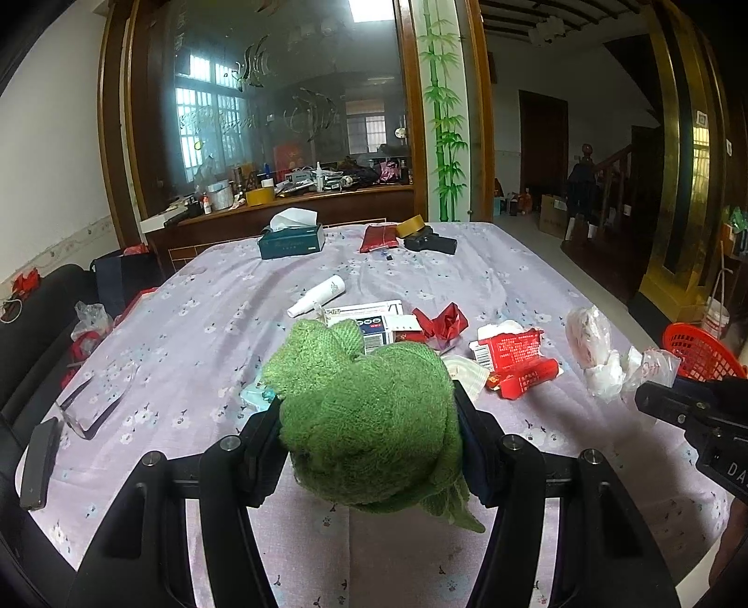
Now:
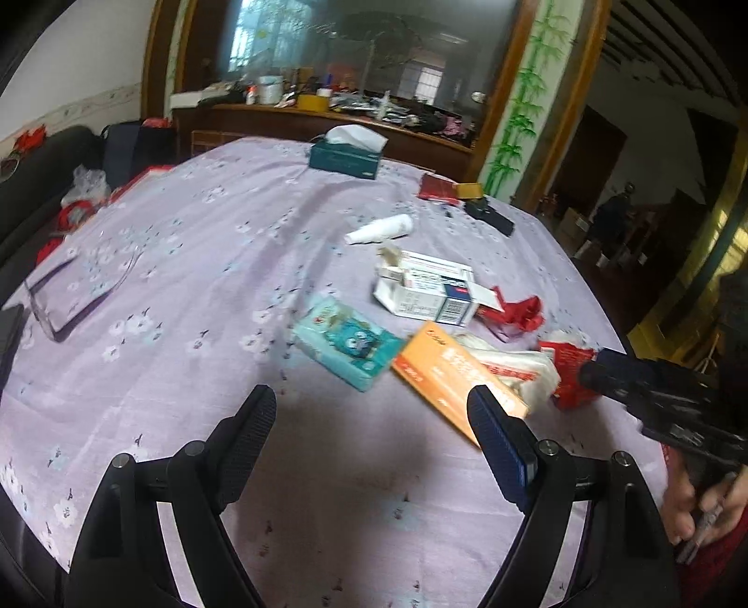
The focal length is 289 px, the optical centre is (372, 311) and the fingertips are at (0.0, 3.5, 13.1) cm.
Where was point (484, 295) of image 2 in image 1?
[402, 322]
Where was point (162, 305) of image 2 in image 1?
[157, 399]
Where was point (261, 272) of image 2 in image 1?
[221, 360]
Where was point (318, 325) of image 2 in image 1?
[258, 388]
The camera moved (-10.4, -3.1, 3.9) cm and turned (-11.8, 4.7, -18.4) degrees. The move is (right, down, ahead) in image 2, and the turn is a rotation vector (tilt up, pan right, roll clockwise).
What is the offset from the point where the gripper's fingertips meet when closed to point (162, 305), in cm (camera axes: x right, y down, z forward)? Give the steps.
Match in image 1: (157, 399)
Lens distortion: too large to triangulate
Depth ≈ 21.5 cm
Right of the camera ≈ -19.3 cm
Down from the camera ≈ -0.6 cm
From the fingertips = (right, down, depth) − fingertips = (-19.3, -0.6, 21.5) − (0.0, 3.5, 13.1) = (-19.3, -4.1, 8.4) cm
Would closing now pinch that exact spot? no
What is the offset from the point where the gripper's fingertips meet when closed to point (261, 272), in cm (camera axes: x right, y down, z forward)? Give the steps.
Match in image 1: (221, 360)
Lens distortion: too large to triangulate
Depth ≈ 27.1 cm
Right of the camera ≈ -11.1 cm
Down from the camera ≈ -3.9 cm
From the fingertips = (right, down, depth) − fingertips = (-11.1, -3.9, 27.1) − (0.0, 3.5, 13.1) = (-11.1, -7.4, 14.0) cm
Would closing now pinch that exact spot? no
